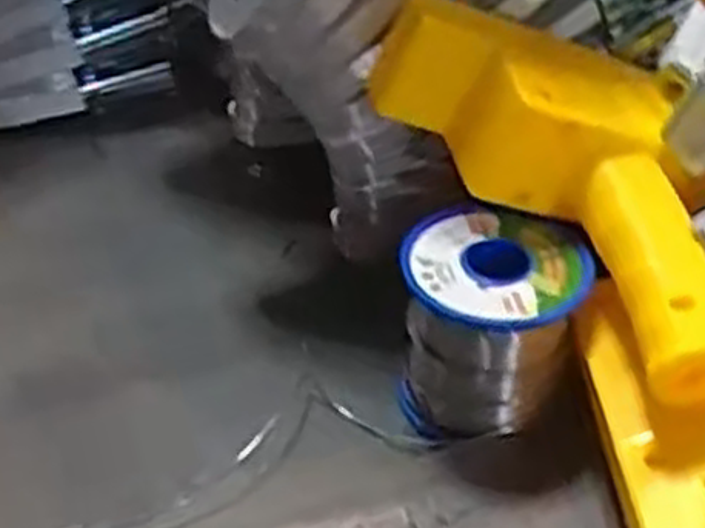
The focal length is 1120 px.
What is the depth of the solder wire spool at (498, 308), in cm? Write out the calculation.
Endpoints: (473, 204), (473, 438)
True size ≈ 8.4 cm
Apparent size = 438 - 204 = 234 px
Depth = focal length * true size / apparent size = 1120 * 8.4 / 234 = 40.2 cm
